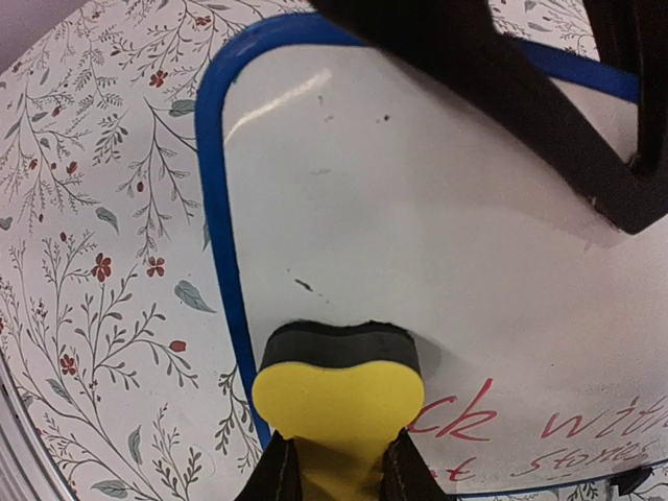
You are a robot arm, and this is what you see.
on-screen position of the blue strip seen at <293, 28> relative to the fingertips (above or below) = Above.
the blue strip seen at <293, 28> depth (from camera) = 5.2cm.
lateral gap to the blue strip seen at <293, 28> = Left 0.8cm.
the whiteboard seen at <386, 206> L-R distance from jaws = Right 0.9cm.
